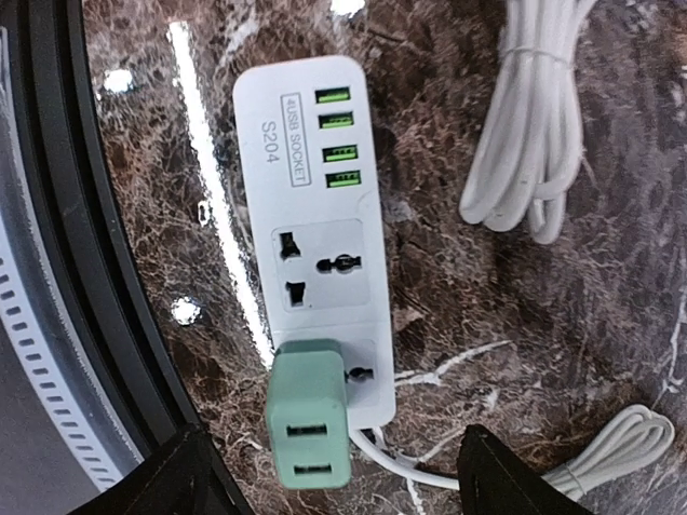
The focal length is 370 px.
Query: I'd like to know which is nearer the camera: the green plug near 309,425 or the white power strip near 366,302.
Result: green plug
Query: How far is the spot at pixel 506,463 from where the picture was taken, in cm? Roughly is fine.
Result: 7
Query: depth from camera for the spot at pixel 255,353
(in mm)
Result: 181
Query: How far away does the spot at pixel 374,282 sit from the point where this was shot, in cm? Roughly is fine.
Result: 14
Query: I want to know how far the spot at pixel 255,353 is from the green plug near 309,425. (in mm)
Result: 83
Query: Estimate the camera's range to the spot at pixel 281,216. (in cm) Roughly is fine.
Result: 13
